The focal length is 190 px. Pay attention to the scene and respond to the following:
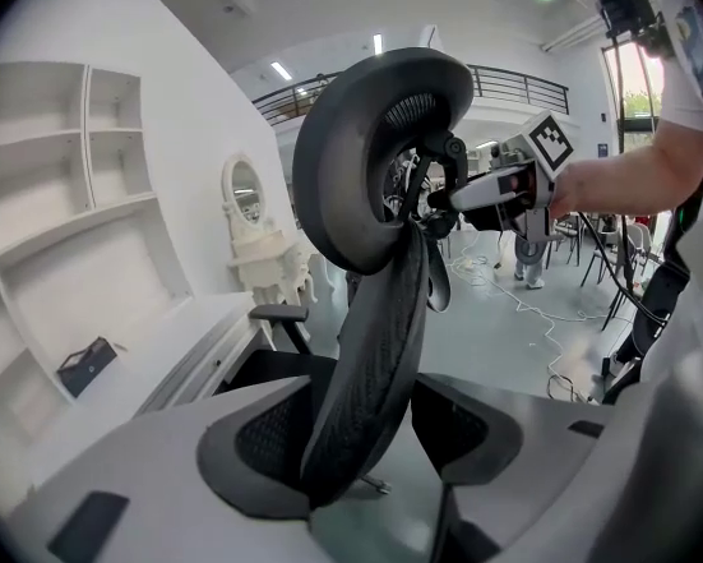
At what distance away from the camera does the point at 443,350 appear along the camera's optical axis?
119.1 centimetres

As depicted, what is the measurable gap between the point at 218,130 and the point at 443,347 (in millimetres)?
2368

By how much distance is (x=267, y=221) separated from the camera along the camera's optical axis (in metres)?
1.713

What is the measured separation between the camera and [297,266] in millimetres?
1513

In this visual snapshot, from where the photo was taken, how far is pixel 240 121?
1351 mm

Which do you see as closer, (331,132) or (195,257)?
(331,132)

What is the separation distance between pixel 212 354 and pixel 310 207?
24.59 inches

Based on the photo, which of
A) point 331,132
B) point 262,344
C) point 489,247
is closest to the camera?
point 331,132

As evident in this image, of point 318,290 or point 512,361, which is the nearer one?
point 512,361

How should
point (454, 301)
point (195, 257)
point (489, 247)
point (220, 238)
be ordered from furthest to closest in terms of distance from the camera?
point (489, 247)
point (454, 301)
point (220, 238)
point (195, 257)

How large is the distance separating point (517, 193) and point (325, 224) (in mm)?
227

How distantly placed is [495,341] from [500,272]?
121.1cm

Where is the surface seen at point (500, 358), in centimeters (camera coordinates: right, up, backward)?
(96.4, -50.6, -99.7)

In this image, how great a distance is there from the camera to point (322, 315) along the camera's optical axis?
1843 millimetres

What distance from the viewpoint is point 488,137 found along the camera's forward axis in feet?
12.172

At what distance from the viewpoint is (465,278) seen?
1950 millimetres

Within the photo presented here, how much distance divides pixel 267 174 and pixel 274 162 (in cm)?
29.6

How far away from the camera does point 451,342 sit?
1.231m

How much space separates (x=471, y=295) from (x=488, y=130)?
462.1 centimetres

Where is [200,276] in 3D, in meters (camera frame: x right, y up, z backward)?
(-0.937, 0.030, -1.036)

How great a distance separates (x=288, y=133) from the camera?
341.8cm

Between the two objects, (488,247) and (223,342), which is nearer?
(223,342)

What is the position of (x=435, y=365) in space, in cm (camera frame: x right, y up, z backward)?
(53.2, -54.3, -110.2)
